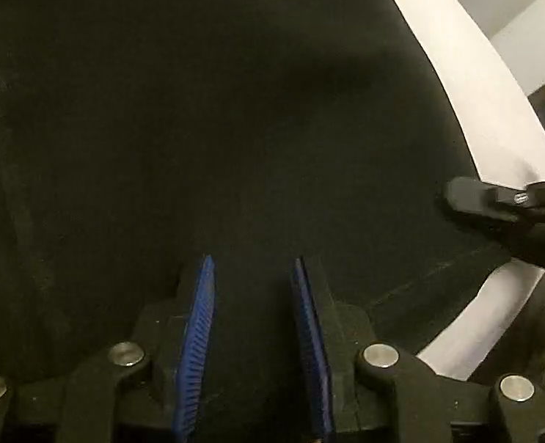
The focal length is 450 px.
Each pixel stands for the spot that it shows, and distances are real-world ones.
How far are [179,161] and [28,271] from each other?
6.0 cm

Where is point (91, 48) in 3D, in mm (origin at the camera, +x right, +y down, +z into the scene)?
(-61, -58, 137)

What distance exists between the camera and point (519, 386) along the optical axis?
7.2 centimetres

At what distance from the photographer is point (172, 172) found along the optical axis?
14.1cm

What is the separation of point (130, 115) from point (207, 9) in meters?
0.062

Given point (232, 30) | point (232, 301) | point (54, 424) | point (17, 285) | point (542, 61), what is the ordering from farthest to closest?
point (542, 61) > point (232, 30) > point (232, 301) > point (17, 285) > point (54, 424)

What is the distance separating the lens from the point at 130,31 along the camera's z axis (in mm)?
147

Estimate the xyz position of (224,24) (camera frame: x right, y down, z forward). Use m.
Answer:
(-0.019, -0.079, 0.170)

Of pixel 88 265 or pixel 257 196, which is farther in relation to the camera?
pixel 257 196

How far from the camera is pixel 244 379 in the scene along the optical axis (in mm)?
126

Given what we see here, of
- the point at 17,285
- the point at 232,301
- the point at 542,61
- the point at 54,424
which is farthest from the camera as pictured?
the point at 542,61

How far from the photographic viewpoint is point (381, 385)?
0.257 ft

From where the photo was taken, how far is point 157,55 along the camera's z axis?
151 millimetres

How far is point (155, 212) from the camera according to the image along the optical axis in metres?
0.134

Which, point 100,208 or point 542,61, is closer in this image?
point 100,208

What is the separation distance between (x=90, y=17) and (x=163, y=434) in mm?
136

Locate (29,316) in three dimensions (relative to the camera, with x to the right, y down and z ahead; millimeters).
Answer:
(-62, 26, 104)

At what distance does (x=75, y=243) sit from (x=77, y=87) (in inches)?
2.01

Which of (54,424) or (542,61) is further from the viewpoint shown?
(542,61)

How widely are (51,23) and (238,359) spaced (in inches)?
4.89

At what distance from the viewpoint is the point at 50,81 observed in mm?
126

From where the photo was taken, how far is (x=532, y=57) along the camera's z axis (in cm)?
158.3

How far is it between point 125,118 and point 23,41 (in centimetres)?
4.4
